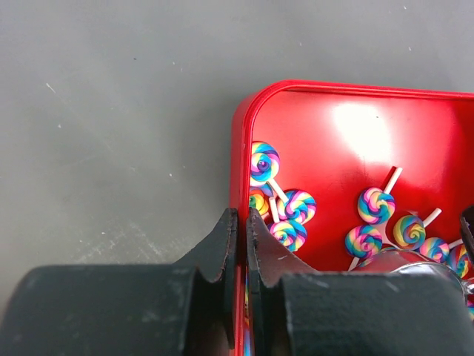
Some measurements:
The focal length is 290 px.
* **the candies at (376, 205) depth estimate (centimetres):** 19
